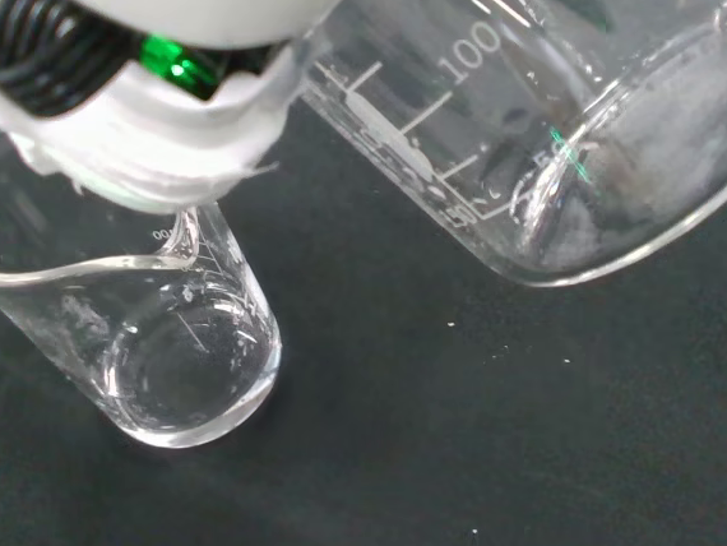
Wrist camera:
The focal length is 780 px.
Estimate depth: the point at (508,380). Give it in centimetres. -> 25.7 cm
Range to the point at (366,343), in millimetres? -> 275 mm
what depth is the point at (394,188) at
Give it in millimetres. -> 318 mm
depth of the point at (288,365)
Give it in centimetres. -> 27.5 cm
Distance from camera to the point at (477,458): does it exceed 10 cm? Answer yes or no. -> Yes
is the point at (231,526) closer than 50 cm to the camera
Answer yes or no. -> Yes
